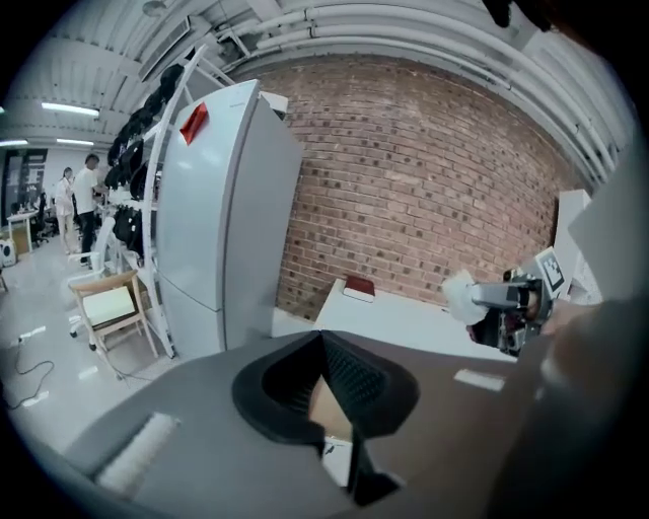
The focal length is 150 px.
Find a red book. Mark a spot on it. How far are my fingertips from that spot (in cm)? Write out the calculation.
Where the fingertips would meet: at (330, 326), depth ≈ 11.0 cm
Red book: at (357, 287), depth ≈ 79.4 cm
Ahead = object depth − fingertip depth = 79.4 − 11.0 = 68.4 cm
Right of the fingertips ≈ 19.3 cm
Down from the fingertips ≈ 11.1 cm
Distance = √(ahead² + right² + down²) = √(68.4² + 19.3² + 11.1²) = 71.9 cm
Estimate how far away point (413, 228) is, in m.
0.82
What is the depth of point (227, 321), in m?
0.59
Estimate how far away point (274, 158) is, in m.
0.59
